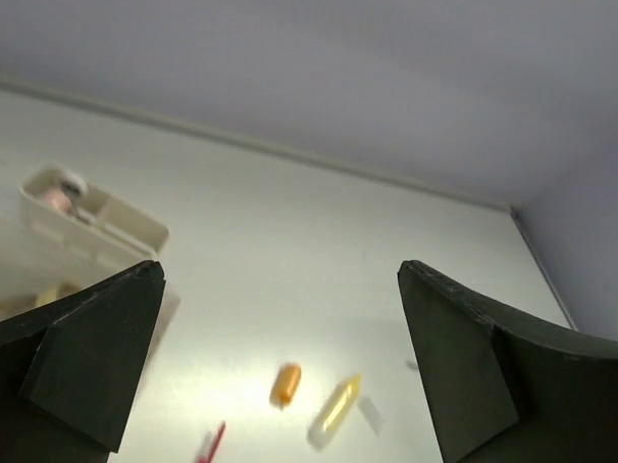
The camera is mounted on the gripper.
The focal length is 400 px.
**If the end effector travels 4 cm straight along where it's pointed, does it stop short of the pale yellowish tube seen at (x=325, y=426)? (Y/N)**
N

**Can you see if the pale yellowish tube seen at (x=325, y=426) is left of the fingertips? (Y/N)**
N

